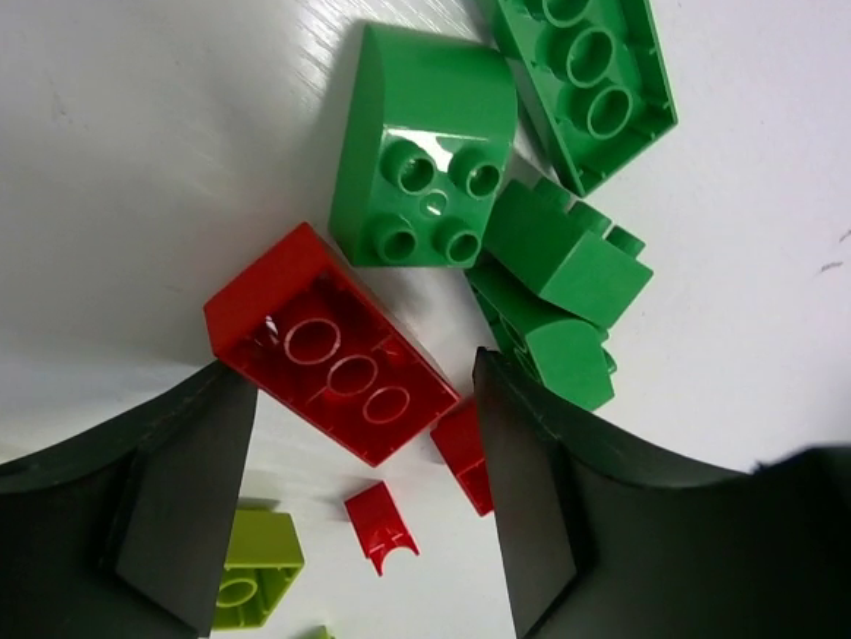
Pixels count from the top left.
Right or left: which way to slide the gripper toward the red lego brick located at <293, 323>?
Answer:
Left.
Does reaching the glossy red rectangular plastic brick located at <456, 435> mean moving the hand left or right?
Answer:
Right.
